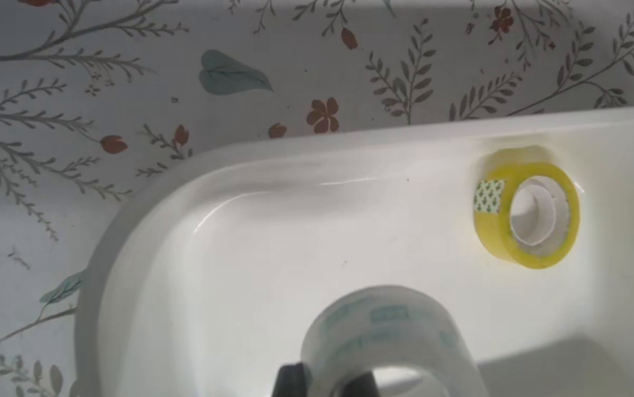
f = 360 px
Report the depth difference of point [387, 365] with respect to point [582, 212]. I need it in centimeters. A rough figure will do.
-11 centimetres
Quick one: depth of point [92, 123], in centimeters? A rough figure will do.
15 centimetres
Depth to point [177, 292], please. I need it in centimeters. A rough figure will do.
16 centimetres
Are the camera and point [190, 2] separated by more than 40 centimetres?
no
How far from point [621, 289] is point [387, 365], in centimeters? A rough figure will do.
18 centimetres
